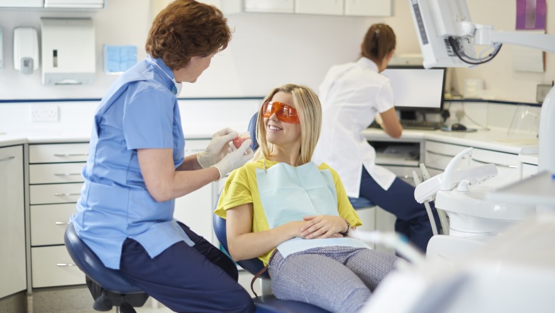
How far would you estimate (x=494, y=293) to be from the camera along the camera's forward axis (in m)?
0.68

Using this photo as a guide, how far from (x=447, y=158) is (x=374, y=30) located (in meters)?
0.83

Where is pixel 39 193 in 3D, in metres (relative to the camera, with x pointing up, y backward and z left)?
(-0.18, -3.27, 1.16)

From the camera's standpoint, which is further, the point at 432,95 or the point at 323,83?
the point at 432,95

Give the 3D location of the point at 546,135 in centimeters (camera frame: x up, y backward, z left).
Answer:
(5, -162, -65)

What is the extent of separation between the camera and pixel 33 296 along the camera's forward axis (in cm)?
337

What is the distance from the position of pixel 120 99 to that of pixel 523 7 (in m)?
2.93

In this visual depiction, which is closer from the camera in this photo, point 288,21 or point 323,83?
point 323,83

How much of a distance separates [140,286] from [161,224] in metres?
0.19

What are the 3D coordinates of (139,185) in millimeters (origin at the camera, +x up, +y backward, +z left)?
(-82, -1941, 399)

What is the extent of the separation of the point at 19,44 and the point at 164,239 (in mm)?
2200

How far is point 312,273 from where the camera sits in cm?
183

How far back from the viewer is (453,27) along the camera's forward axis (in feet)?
5.85

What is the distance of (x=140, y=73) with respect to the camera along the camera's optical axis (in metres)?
1.95

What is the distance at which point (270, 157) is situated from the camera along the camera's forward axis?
2.26 meters

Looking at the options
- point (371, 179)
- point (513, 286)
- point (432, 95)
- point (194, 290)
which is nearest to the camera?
point (513, 286)

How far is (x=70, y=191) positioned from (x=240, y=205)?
1564 millimetres

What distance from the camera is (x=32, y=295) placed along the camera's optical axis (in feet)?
11.0

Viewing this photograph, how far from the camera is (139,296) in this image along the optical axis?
2.03 meters

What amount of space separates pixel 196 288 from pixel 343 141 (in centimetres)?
171

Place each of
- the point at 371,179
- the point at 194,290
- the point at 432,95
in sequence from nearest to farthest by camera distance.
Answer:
1. the point at 194,290
2. the point at 371,179
3. the point at 432,95

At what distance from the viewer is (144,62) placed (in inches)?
79.0

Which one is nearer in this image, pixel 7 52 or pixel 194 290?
pixel 194 290
